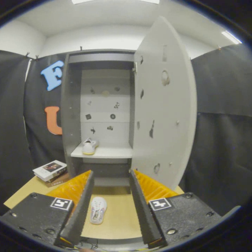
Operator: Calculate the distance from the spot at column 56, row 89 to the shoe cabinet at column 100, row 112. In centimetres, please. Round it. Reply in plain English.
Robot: Around 47 cm.
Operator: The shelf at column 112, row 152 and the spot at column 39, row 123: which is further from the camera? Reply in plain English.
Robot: the spot at column 39, row 123
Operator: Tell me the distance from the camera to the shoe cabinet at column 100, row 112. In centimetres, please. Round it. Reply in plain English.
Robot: Looks like 76 cm.
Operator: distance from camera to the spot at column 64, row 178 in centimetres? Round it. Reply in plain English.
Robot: Its depth is about 61 cm.
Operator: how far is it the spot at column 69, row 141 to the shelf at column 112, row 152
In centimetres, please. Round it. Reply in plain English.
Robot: Looks like 24 cm.
